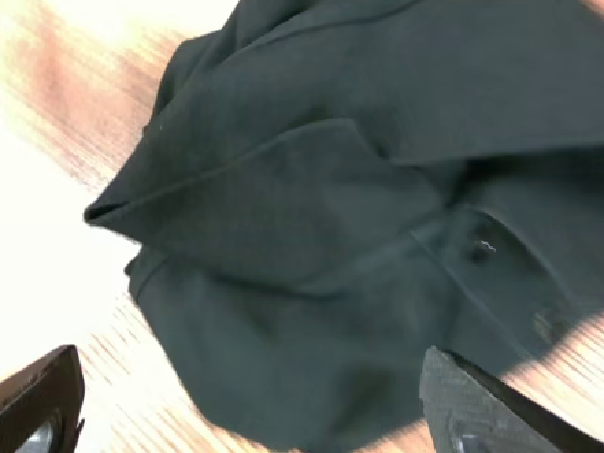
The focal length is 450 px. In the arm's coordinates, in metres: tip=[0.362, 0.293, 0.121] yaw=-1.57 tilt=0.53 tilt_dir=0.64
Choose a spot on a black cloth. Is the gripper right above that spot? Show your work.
Black cloth: at (407, 185)
Going straight down, the gripper lands at: (349, 276)
Gap right in the image ≈ 0.026 m
Gap up in the image ≈ 0.044 m
Image right, in the arm's axes = (cos(yaw), sin(yaw)) = (cos(-1.57), sin(-1.57)) = (0.001, -1.000)
Image up, in the arm's axes = (-sin(yaw), cos(yaw)) = (1.000, 0.001)
Move = gap right × image right + gap up × image up = 0.026 × (0.001, -1.000) + 0.044 × (1.000, 0.001) = (0.044, -0.026) m
Target = tip + move = (0.362, 0.293) + (0.044, -0.026) = (0.406, 0.267) m
Distance to move = √(0.044² + (-0.026)²) = 0.051 m
Lined up (within 0.02 m)? 0.051 ≥ 0.02, so no
